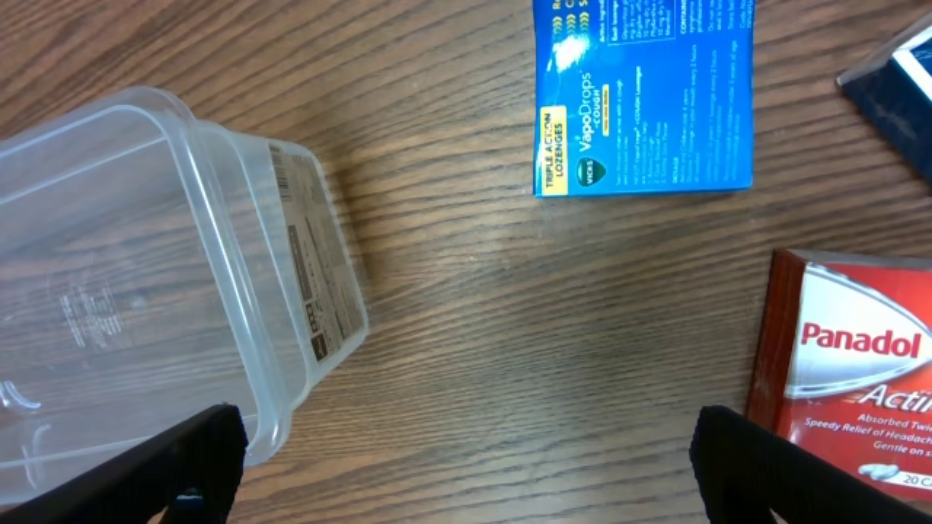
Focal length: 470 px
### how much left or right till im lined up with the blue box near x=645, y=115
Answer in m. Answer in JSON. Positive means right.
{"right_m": 0.068}

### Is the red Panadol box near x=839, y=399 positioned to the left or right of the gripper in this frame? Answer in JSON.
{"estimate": "right"}

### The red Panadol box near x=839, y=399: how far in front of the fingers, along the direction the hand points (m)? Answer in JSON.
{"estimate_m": 0.068}

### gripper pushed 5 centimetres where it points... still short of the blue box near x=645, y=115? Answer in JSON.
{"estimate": true}

